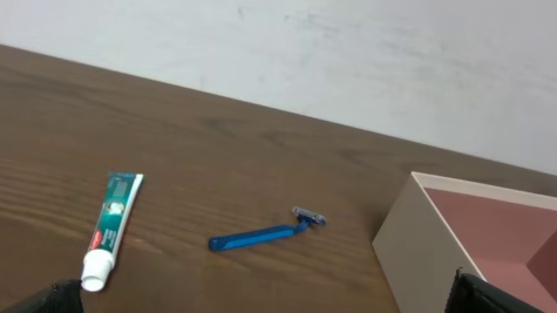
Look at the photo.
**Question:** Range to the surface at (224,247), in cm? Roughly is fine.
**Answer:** I'd estimate 33 cm.

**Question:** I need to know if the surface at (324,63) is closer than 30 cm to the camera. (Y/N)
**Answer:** N

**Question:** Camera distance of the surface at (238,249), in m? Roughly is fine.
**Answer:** Maybe 0.34 m.

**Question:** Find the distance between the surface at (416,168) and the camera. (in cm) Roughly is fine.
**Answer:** The depth is 58 cm.

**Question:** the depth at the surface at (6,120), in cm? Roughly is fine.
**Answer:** It's about 40 cm away.

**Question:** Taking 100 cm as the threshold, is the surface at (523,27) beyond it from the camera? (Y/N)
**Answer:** N

